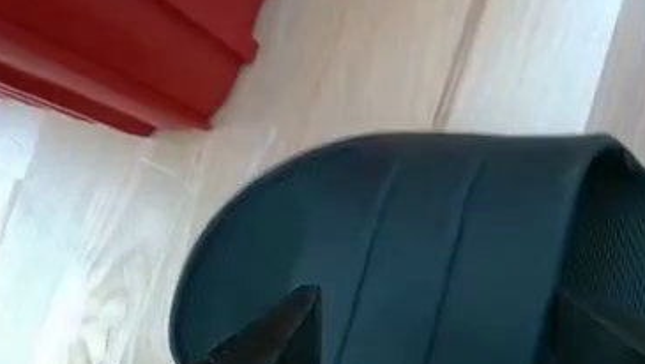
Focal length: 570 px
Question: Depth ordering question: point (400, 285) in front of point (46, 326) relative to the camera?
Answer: yes

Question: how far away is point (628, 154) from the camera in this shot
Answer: 13.5 centimetres

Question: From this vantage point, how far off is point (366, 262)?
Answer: 13.3 centimetres

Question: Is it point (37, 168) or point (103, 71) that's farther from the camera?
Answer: point (37, 168)

